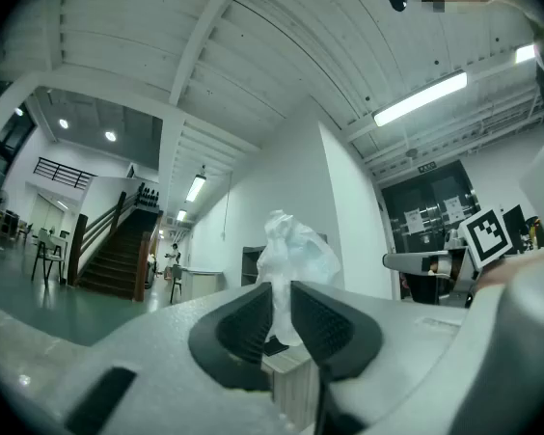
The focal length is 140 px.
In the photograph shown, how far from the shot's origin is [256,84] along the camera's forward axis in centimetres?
124.1

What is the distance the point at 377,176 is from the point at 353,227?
260.4 centimetres

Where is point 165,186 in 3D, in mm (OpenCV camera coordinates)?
(-2421, -688, 2849)

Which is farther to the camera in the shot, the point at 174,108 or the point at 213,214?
the point at 213,214

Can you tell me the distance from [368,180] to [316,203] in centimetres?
161.2

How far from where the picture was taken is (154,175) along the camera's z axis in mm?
6132

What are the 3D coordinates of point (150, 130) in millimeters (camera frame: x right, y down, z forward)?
(-4533, -3202, 4011)

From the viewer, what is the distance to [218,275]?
2.221 meters

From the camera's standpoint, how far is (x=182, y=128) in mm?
1735

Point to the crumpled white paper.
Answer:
(290, 248)

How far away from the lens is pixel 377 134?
5.788ft

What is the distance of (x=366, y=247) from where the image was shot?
110.6cm

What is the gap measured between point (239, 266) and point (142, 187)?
6694 millimetres

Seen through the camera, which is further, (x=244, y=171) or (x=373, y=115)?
(x=244, y=171)

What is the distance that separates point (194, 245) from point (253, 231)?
348.5 centimetres

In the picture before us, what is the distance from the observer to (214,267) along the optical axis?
2.423 meters

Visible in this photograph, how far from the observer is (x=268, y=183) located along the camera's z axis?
5.313 feet

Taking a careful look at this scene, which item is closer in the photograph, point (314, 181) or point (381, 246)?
point (314, 181)
